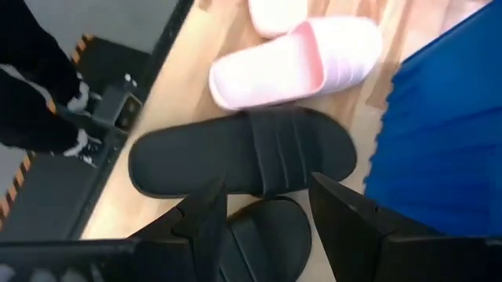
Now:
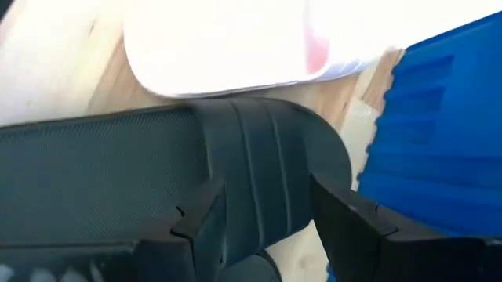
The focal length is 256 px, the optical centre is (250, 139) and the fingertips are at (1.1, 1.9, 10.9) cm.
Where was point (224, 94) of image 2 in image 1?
[265, 106]
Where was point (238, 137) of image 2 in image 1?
[271, 134]
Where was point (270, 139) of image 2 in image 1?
[292, 135]
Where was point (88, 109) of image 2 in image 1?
[192, 118]
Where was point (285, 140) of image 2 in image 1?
[302, 135]
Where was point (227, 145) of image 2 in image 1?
[266, 139]
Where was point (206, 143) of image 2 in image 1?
[254, 138]
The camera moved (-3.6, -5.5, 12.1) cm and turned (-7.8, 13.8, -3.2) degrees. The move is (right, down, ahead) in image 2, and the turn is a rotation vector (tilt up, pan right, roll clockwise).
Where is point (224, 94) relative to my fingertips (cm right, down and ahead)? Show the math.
Same point in image 1: (265, 106)
Lens distortion: small
Without the rotation = (265, 106) rotated by (7.8, -13.8, 3.2) degrees = (205, 68)
Shift in y = 68 - 94 = -26 px
Pixels from centre = 68 - 139 = -71 px
Depth = (focal length * move down - pixels from centre * move ahead) / shift = (256 * (-5.5) - (-71) * 12.1) / (-26) = (-1408 - (-859.1)) / (-26) = -548.9 / (-26) = 21.1 cm
Right of the camera = (x - centre x) * depth / focal length = (224 - 250) * 21.1 / 256 = -2.1 cm
Down from the camera = (y - centre y) * depth / focal length = (94 - 139) * 21.1 / 256 = -3.7 cm
Offset = (right, down, depth) - fingertips = (-2.1, -3.7, 21.1) - (1.1, 1.9, 10.9) = (-3.2, -5.6, 10.2) cm
Would the fingertips close on that exact spot? no
